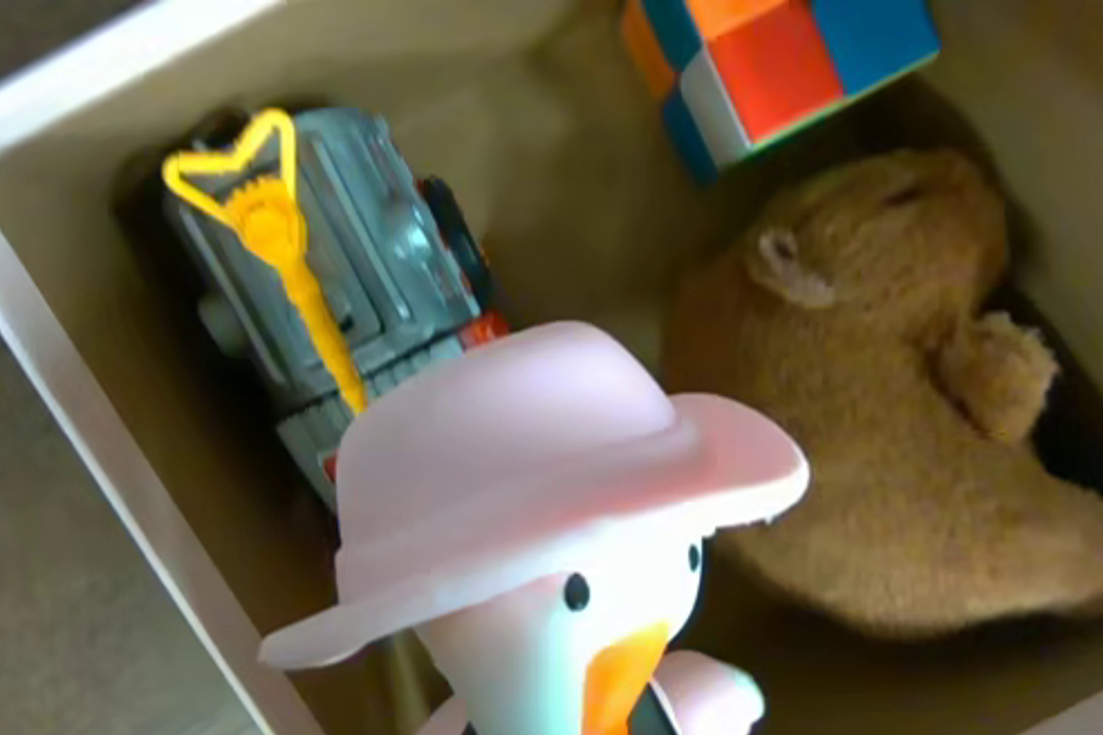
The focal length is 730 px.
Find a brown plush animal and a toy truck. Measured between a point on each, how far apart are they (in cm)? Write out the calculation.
Brown plush animal: at (940, 538), depth ≈ 15.2 cm
Toy truck: at (391, 312), depth ≈ 14.4 cm
Gap across the image ≈ 12.2 cm
Depth gap = 15.2 − 14.4 = 0.8 cm
Total distance = √(gap across the image² + depth gap²) = √(12.2² + 0.8²) = 12.2 cm
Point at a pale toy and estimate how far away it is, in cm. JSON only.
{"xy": [541, 480], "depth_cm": 7.6}
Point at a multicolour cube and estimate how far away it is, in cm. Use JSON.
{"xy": [749, 63], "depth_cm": 16.0}
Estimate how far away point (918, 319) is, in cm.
15.5
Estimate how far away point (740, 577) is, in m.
0.216
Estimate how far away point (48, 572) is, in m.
0.218
